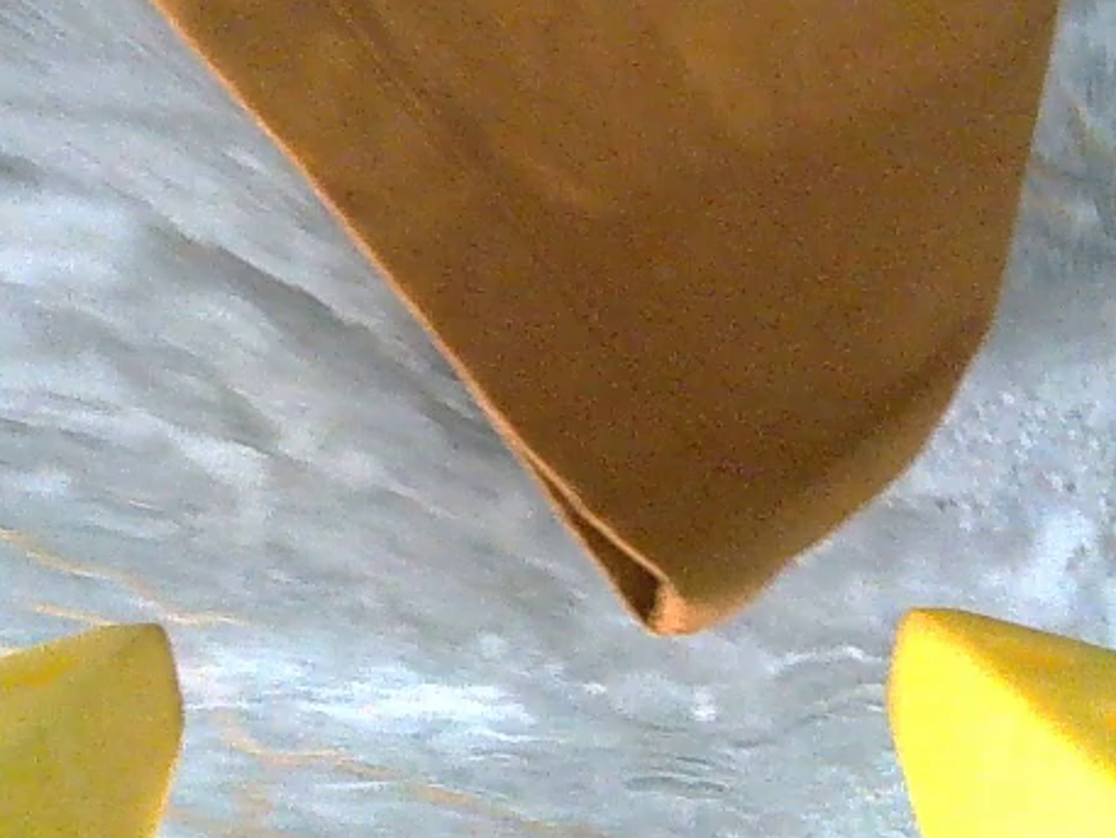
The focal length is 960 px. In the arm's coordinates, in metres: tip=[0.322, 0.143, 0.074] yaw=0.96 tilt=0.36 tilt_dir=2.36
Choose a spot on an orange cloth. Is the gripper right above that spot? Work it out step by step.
Orange cloth: at (643, 23)
Where the gripper would land: (507, 494)
Gap right in the image ≈ 0.022 m
Gap up in the image ≈ 0.073 m
Image right, in the arm's axes = (cos(yaw), sin(yaw)) = (cos(0.96), sin(0.96)) = (0.574, 0.819)
Image up, in the arm's axes = (-sin(yaw), cos(yaw)) = (-0.819, 0.574)
Move = gap right × image right + gap up × image up = 0.022 × (0.574, 0.819) + 0.073 × (-0.819, 0.574) = (-0.047, 0.060) m
Target = tip + move = (0.322, 0.143) + (-0.047, 0.060) = (0.275, 0.203) m
Length of the move = √((-0.047)² + 0.060²) = 0.076 m
Lined up (within 0.02 m)? 0.076 ≥ 0.02, so no
